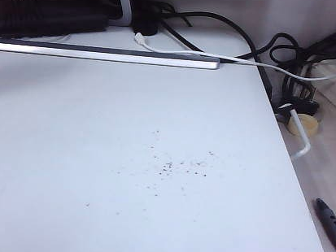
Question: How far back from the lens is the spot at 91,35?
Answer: 0.515 meters

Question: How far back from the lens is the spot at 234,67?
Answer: 0.448 meters

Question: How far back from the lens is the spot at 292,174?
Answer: 0.280 meters

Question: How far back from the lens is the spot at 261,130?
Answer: 0.330 meters

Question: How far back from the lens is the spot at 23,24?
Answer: 0.477 meters

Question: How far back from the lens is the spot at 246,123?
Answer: 0.339 meters

